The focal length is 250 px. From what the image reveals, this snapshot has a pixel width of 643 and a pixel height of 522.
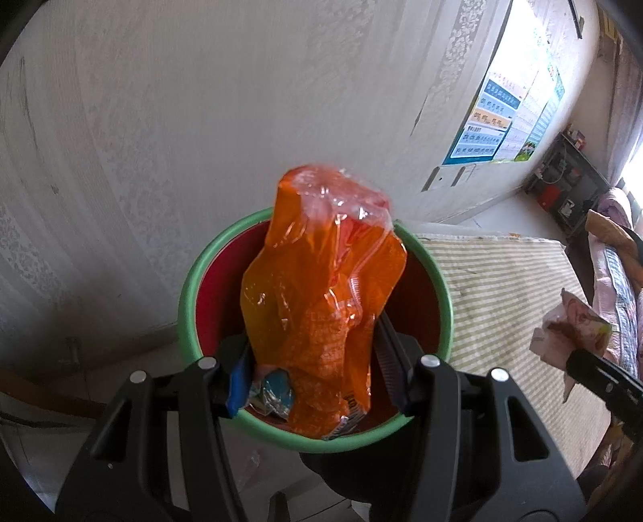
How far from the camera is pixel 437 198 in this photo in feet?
2.449

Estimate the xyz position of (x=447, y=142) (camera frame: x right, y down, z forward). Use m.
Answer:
(0.324, -0.281, 0.521)

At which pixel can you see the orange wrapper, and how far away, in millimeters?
(322, 297), 84 millimeters

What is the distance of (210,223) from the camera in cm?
36.9

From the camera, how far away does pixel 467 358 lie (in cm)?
21.3

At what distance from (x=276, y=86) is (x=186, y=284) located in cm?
24.3

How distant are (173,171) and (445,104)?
515mm

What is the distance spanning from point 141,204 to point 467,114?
0.695 m

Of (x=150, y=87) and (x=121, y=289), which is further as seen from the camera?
(x=121, y=289)

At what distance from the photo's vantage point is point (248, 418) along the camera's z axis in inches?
5.12

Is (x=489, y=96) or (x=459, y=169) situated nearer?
(x=489, y=96)

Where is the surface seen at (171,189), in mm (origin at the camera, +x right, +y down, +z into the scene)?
(-200, -87, 284)

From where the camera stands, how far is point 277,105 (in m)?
0.270

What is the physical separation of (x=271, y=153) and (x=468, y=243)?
0.319m

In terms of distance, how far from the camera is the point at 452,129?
0.484 m

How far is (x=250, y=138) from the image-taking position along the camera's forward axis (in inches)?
11.45

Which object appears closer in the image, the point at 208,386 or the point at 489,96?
the point at 208,386

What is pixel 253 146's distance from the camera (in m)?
0.304

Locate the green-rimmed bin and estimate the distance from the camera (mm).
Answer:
(444,305), 215 mm
